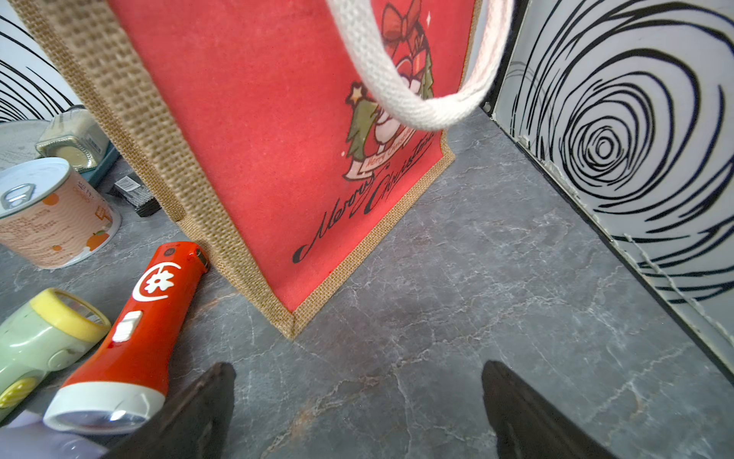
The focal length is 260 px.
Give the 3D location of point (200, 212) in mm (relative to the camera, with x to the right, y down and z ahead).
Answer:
(-65, -6, 104)

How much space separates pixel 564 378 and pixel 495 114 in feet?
1.34

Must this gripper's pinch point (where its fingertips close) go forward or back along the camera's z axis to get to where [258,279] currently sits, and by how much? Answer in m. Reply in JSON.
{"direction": "forward", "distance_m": 0.052}

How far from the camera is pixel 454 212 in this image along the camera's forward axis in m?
0.25

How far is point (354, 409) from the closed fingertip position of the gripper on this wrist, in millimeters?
79

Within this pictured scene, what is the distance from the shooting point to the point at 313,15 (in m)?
0.10

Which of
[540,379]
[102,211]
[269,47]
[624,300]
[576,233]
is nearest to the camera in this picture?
[269,47]

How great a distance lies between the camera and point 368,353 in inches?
6.89

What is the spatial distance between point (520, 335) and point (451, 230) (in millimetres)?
94

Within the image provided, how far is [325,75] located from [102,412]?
18.5cm

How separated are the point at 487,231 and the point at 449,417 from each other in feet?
0.48

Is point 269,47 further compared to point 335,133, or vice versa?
point 335,133

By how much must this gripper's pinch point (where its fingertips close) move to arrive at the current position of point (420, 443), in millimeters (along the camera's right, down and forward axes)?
(34, 62, 48)

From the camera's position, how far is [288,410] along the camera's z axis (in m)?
0.16

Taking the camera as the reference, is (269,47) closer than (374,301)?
Yes

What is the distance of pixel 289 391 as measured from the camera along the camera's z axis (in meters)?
0.16

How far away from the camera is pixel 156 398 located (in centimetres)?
14.2

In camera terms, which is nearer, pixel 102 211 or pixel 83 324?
pixel 83 324

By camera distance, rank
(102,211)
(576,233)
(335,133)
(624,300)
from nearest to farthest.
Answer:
(335,133), (624,300), (576,233), (102,211)

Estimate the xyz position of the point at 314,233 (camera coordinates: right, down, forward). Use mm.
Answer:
(-29, 3, 165)

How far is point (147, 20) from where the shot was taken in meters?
0.07

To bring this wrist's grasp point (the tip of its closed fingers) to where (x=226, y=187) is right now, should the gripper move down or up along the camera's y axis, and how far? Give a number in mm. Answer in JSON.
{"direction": "up", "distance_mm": 66}

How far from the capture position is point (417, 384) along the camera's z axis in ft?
0.53

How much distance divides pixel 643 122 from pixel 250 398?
1.272 feet

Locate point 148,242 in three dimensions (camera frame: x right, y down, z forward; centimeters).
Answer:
(-20.5, 1.3, 25.0)

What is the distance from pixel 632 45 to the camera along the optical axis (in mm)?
235
